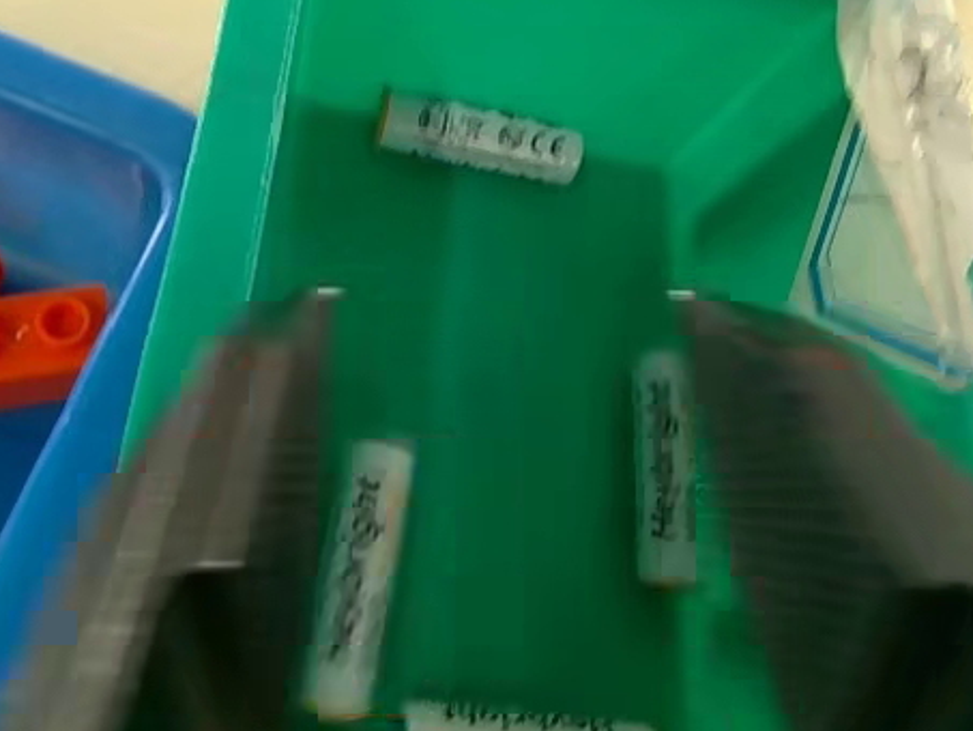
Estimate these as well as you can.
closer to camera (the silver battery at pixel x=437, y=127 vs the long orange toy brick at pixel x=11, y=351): the long orange toy brick
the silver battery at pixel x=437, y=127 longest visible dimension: 52 millimetres
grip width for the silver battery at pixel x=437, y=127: 14 millimetres
